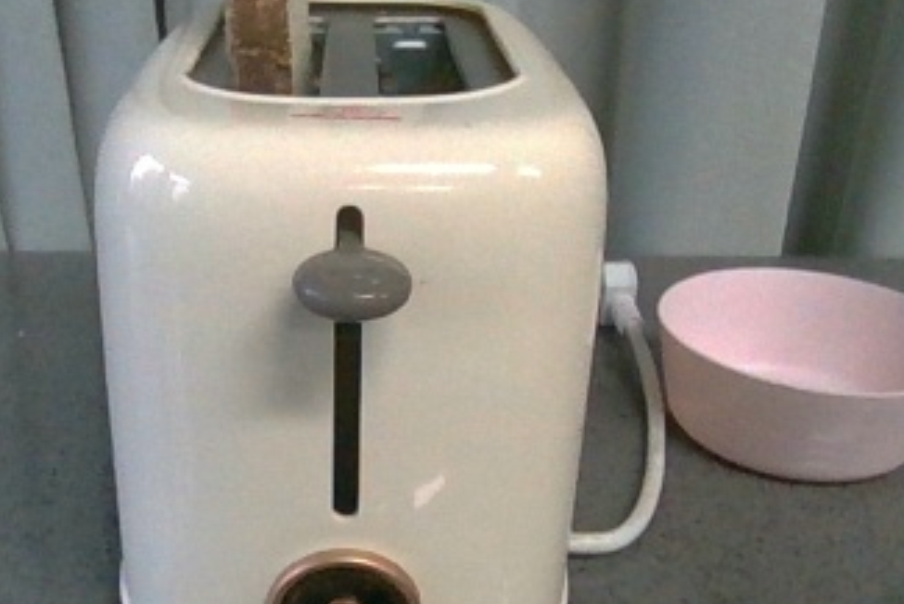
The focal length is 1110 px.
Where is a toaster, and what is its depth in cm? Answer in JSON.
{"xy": [349, 271], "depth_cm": 22.3}
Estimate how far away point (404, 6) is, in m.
0.405
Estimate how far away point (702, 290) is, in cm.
47.5
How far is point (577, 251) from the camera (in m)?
0.252
